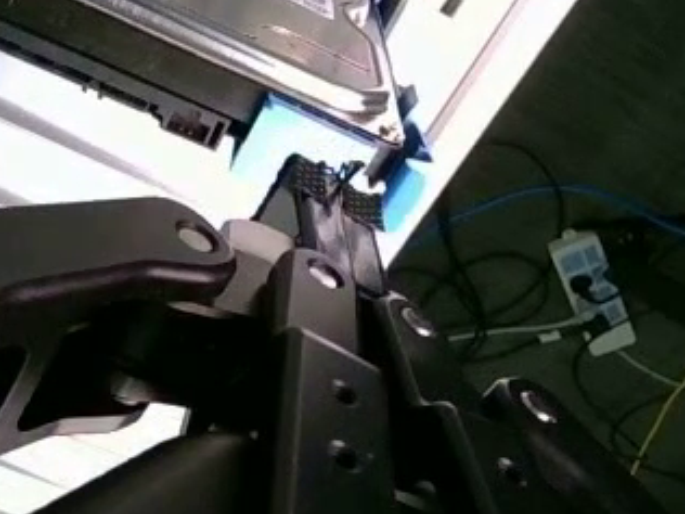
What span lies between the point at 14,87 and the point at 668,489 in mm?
1522

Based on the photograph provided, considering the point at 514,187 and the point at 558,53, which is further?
the point at 514,187

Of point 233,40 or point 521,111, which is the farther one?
point 521,111

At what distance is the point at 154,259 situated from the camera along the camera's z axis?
0.107m

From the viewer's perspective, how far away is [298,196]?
0.518 ft

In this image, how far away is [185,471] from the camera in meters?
0.081

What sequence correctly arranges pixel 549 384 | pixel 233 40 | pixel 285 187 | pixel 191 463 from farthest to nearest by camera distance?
pixel 549 384 → pixel 233 40 → pixel 285 187 → pixel 191 463

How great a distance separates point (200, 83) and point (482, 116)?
0.634ft

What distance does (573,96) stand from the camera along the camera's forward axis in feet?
3.972

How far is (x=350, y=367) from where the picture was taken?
0.329 feet

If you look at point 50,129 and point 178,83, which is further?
point 50,129

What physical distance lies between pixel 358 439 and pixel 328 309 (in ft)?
0.109

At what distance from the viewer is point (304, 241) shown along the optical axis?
0.144m

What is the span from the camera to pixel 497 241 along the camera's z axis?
4.359 ft

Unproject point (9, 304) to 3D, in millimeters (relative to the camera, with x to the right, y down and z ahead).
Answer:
(-34, 5, 85)

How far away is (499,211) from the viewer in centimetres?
130.2

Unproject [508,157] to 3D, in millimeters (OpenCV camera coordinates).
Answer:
(235, -142, 1258)

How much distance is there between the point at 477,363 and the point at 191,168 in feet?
3.750

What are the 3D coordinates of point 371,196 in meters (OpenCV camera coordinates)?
(0.006, -0.012, 0.173)

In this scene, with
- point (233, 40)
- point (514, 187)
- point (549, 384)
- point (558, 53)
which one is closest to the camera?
point (233, 40)

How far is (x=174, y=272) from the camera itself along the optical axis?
0.358ft

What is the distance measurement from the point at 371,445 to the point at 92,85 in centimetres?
11.8

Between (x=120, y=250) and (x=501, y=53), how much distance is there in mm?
261
